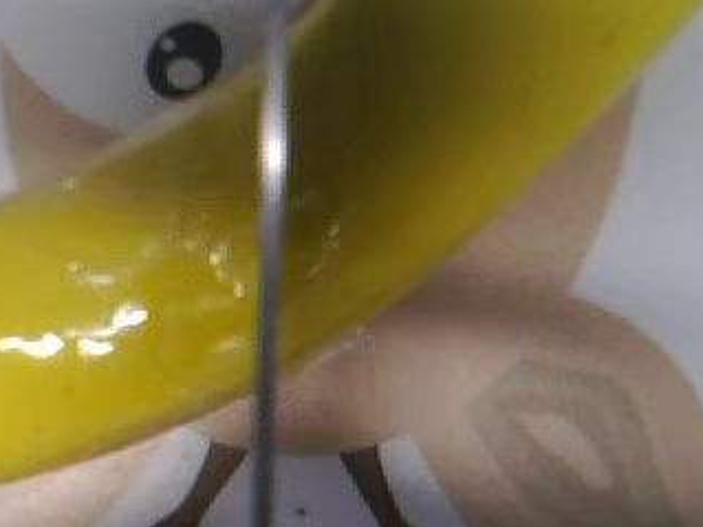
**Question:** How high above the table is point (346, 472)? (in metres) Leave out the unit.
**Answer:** 0.000

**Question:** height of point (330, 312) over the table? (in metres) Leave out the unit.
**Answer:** 0.028

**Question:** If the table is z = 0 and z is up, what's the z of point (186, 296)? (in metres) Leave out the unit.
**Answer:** 0.035

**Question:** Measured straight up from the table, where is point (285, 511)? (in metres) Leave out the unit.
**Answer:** 0.000

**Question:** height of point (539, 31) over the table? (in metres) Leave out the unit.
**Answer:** 0.029

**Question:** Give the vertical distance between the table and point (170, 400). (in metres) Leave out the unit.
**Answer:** 0.030

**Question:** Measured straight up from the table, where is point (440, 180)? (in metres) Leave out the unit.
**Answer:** 0.029

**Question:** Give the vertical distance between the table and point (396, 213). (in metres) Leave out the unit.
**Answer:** 0.030

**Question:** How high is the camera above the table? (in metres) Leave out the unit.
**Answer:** 0.158

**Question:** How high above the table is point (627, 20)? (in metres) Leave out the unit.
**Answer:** 0.024

